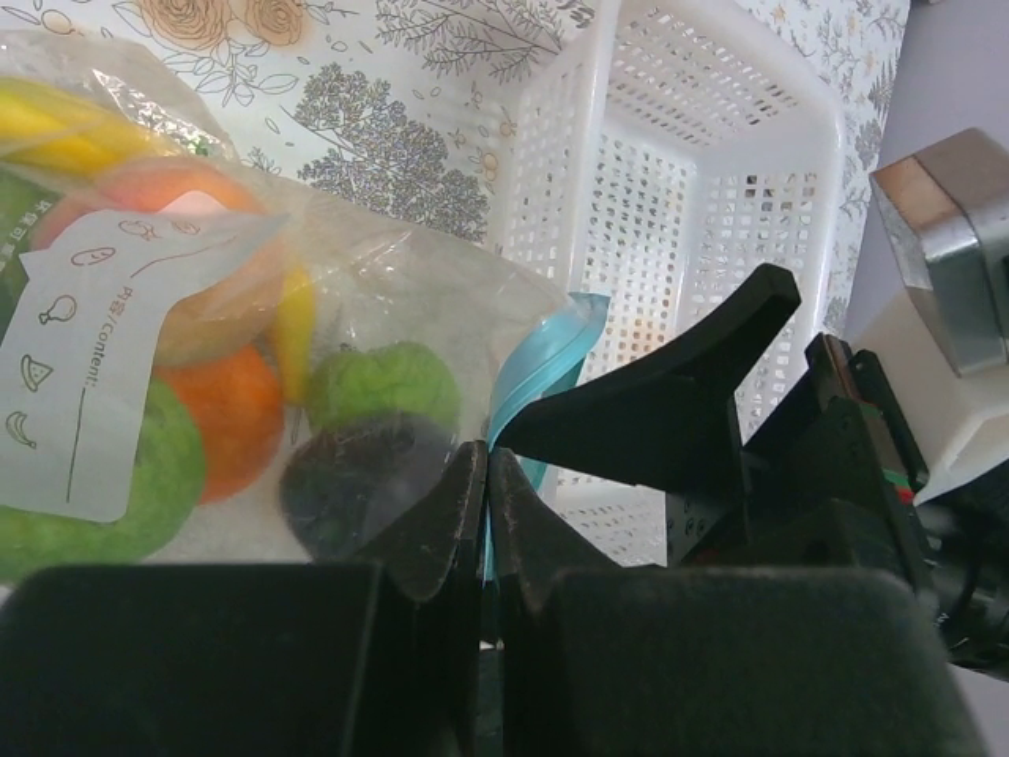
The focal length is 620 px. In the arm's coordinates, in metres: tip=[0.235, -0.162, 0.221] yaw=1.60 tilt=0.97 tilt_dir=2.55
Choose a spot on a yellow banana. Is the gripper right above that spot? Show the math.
Yellow banana: pixel (55, 126)
Where the gripper would land: (267, 389)
Error right in the image ~ -0.064 m
Error up in the image ~ 0.100 m
Image right, in the arm's axes = (cos(yaw), sin(yaw)) = (cos(1.60), sin(1.60)) = (-0.029, 1.000)
Image up, in the arm's axes = (-sin(yaw), cos(yaw)) = (-1.000, -0.029)
Move = error right * image right + error up * image up = -0.064 * (-0.029, 1.000) + 0.100 * (-1.000, -0.029) = (-0.098, -0.067) m
New position = tip + move = (0.235, -0.162) + (-0.098, -0.067) = (0.137, -0.229) m
Length of the move = sqrt((-0.098)**2 + (-0.067)**2) = 0.119 m
Lined up (within 0.02 m)? 0.119 >= 0.02, so no
